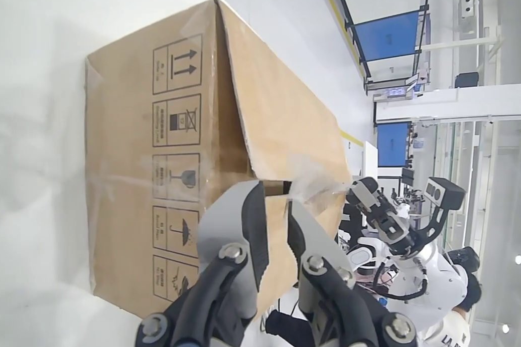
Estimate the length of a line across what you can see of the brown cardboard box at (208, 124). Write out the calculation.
Actual span ~ 23.3 cm
Edges: (88, 209), (288, 69)
Span in pixels = sqrt((288 - 88)**2 + (209 - 69)**2) = 244 px
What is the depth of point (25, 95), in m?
0.181
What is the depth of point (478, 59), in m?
6.147
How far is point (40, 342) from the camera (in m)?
0.200
